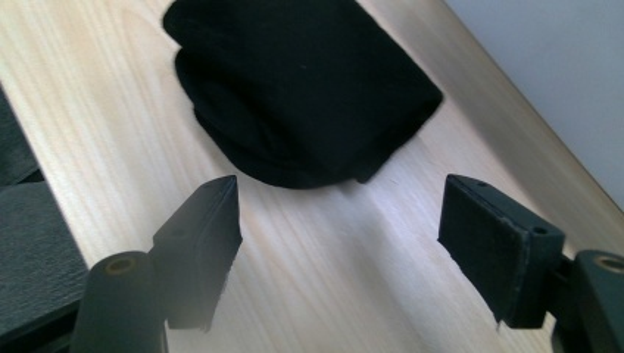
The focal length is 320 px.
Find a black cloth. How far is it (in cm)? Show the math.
Position in the image: (312, 96)
Edges: (189, 94), (440, 94)
Size in pixels = 440 − 189 = 251 px
Actual size ≈ 10.2 cm
Depth = focal length × actual size / size in pixels = 320 × 10.2 / 251 = 13.0 cm
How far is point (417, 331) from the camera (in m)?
0.139
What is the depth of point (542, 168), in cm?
15.3
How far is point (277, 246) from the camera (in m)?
0.145
